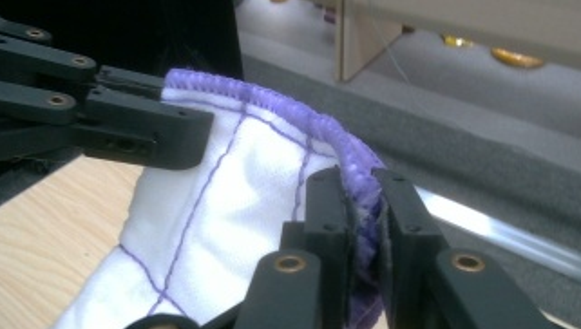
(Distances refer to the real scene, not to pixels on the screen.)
dist point 453,11 to point 113,170	126.4 cm
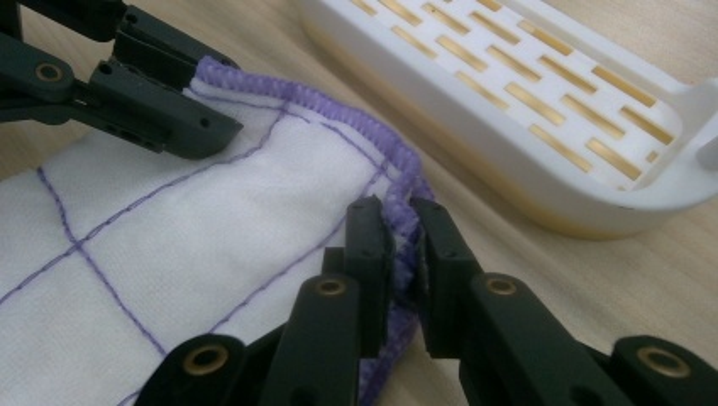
dist point 703,285 to point 334,186	11.4 cm
